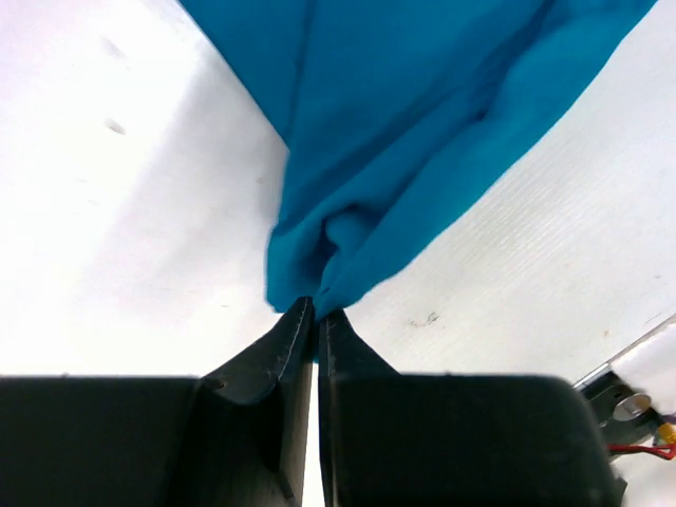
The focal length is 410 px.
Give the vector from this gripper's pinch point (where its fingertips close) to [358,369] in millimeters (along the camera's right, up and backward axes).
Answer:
(10, -5, 67)

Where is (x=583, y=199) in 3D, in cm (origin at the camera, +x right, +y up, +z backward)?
(13.1, 3.2, -21.4)

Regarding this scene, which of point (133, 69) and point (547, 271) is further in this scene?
point (547, 271)

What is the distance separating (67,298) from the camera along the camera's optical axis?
0.681 ft

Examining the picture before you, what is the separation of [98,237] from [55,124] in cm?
5.2

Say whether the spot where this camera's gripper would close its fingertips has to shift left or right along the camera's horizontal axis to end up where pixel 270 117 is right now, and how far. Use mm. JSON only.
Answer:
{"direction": "left", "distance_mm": 21}

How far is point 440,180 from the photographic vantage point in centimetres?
18.6

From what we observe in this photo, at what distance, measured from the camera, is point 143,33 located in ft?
0.499

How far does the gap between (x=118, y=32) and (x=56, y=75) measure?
0.030m

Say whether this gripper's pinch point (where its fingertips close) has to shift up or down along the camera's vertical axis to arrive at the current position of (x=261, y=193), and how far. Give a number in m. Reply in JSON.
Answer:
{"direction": "up", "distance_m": 0.048}

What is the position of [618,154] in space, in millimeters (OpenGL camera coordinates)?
(142, 53, -203)

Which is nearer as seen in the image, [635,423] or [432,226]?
[432,226]

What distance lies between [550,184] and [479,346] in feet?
0.365

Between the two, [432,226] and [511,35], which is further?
[432,226]

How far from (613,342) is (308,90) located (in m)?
0.262

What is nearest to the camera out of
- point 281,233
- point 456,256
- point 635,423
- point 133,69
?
point 133,69

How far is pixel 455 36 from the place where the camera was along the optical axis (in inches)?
6.34

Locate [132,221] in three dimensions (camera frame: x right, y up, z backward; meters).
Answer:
(-0.093, 0.018, -0.191)

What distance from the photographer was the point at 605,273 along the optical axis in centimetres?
24.4

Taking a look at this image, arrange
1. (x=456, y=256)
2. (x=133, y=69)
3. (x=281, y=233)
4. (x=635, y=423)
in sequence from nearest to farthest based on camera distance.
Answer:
(x=133, y=69) < (x=281, y=233) < (x=456, y=256) < (x=635, y=423)

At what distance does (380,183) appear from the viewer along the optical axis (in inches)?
7.29

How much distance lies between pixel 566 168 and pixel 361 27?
123 mm

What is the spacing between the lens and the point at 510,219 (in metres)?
0.216

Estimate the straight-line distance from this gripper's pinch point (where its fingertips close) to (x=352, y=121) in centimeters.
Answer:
8.1

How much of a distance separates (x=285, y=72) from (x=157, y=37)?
4.9cm

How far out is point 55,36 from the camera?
149mm

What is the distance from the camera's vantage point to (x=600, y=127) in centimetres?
19.4
